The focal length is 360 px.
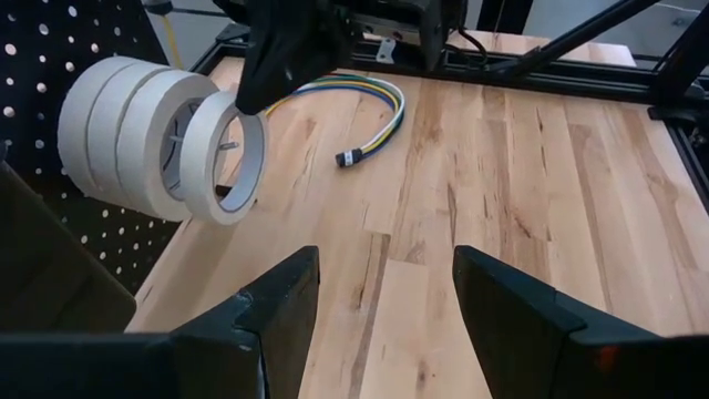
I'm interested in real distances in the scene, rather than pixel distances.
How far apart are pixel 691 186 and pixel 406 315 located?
407mm

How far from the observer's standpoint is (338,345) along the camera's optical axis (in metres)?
0.335

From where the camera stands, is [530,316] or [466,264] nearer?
[530,316]

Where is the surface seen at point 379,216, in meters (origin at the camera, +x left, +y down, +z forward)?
(-0.026, 0.016, 0.428)

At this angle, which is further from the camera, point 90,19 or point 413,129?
point 413,129

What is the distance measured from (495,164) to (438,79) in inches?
8.15

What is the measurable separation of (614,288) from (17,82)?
20.45 inches

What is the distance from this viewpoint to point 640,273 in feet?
1.232

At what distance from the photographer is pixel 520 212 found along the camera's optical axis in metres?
0.428

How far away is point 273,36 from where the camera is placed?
22.4cm

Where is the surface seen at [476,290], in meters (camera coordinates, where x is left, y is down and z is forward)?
(-0.030, 0.022, 0.090)

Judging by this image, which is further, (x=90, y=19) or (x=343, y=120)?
(x=343, y=120)

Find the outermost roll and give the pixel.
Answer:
(225, 159)

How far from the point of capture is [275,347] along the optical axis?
0.218 feet

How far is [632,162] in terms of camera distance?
0.477 meters

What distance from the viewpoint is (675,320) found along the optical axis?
1.126ft

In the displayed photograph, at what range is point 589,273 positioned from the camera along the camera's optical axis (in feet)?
1.236

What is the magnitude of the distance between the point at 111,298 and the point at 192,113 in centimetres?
15.0
